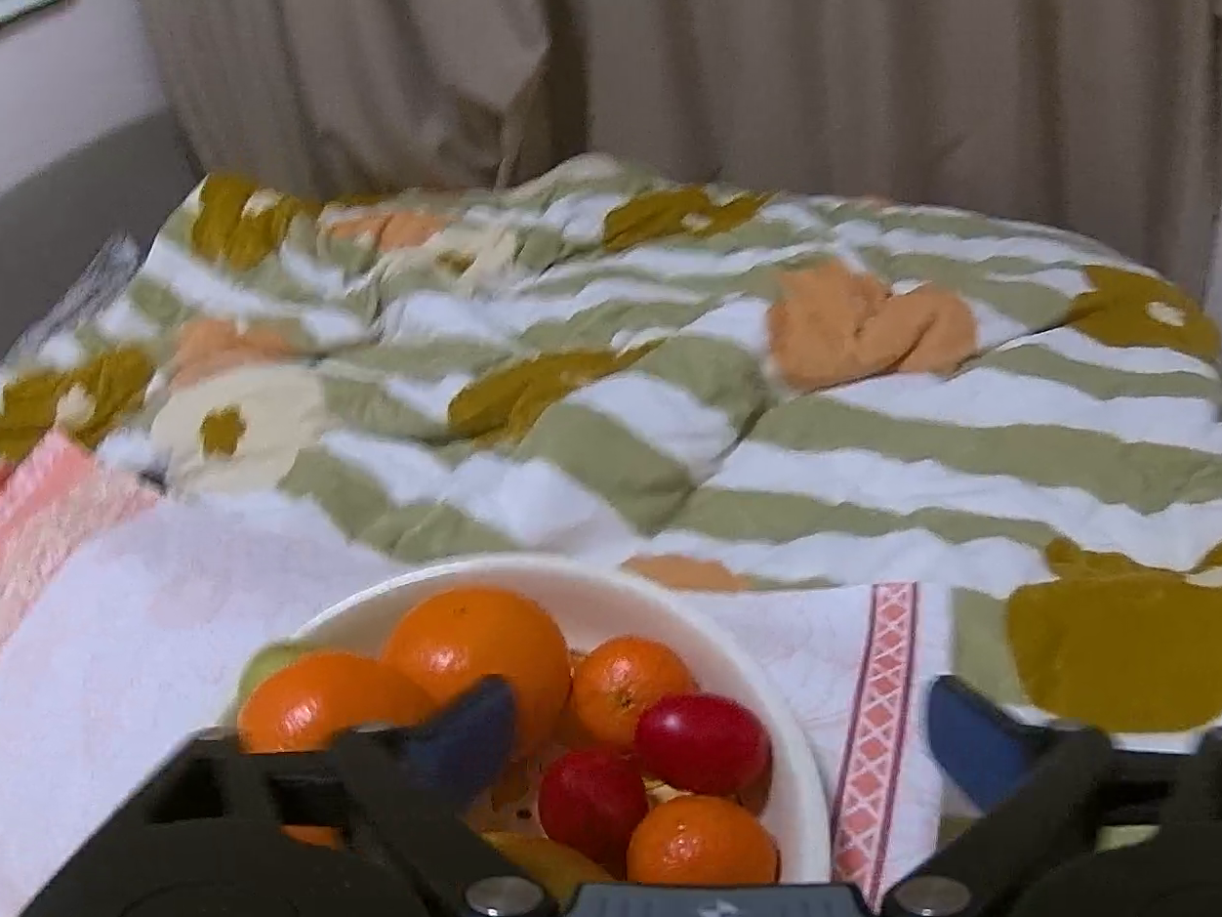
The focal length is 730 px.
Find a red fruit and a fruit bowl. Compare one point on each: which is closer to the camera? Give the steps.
Red fruit: pixel (703, 742), depth ≈ 17.6 cm
Fruit bowl: pixel (594, 605), depth ≈ 23.2 cm
Comparison: 17.6 < 23.2
Answer: red fruit
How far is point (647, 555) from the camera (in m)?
0.53
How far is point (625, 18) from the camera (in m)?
1.01
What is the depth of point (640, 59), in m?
1.06
